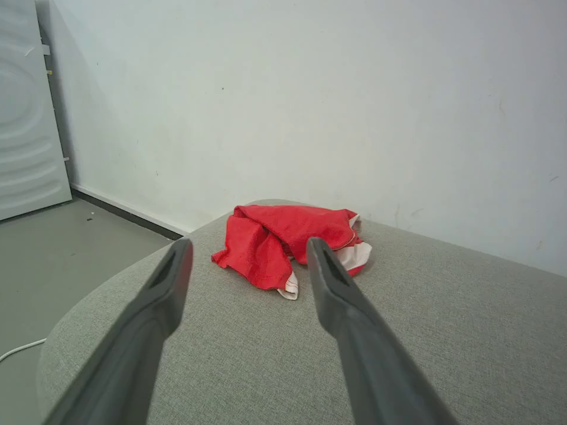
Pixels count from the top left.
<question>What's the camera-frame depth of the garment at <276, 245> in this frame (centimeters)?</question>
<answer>around 37.0 centimeters</answer>
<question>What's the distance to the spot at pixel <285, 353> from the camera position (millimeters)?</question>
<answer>around 274 millimeters</answer>
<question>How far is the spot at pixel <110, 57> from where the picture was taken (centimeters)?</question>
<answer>around 94.8 centimeters</answer>
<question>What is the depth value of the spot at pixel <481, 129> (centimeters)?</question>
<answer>around 56.1 centimeters</answer>
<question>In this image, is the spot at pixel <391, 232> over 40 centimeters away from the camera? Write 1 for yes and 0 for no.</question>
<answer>1</answer>
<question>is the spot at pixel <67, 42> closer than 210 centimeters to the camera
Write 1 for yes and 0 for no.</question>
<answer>1</answer>
